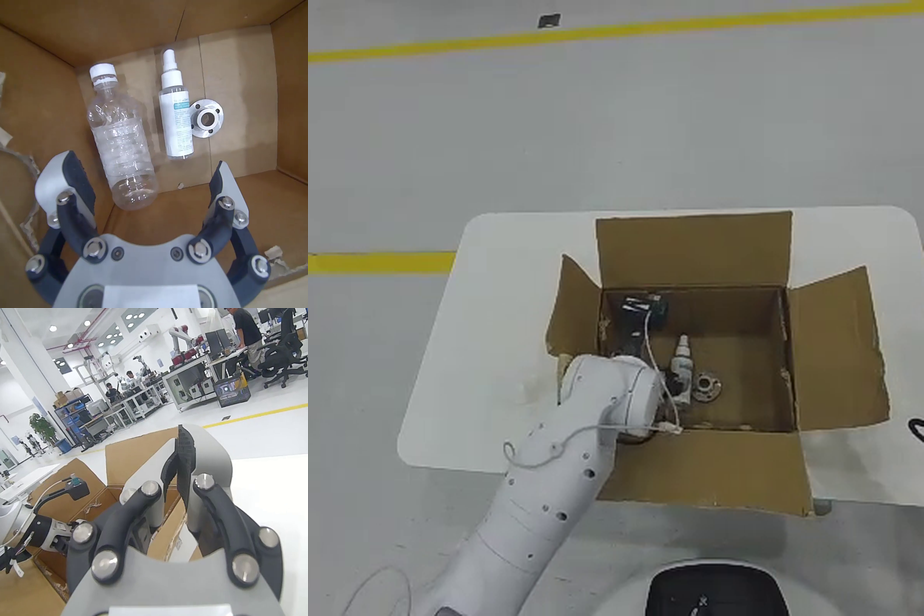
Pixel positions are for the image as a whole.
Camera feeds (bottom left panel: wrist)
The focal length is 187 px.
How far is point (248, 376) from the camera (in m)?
3.533
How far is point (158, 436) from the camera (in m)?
0.403
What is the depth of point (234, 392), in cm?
292.7
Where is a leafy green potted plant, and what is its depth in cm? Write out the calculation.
Position in the image: (41, 425)
Opposite edges: (31, 415), (55, 442)
Size in the image = sqrt((55 - 31)**2 + (442 - 415)**2) = 36 px
True size ~ 88.7 cm
Distance = focal length * true size / size in the image = 187 * 88.7 / 36 = 460.7 cm
